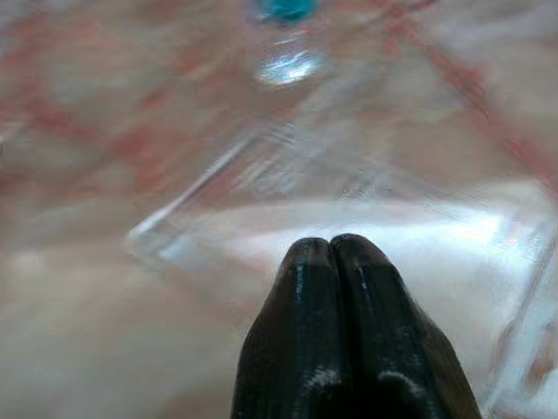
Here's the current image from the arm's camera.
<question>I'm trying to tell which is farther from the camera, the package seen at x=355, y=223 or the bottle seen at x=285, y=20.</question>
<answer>The bottle</answer>
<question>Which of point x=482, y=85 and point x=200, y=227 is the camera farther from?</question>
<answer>Point x=482, y=85</answer>
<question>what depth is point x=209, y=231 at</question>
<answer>8.4 inches</answer>
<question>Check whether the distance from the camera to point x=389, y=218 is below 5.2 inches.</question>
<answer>No</answer>
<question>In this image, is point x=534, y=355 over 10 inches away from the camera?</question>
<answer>No</answer>
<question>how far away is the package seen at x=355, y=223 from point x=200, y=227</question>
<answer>3.2 inches</answer>
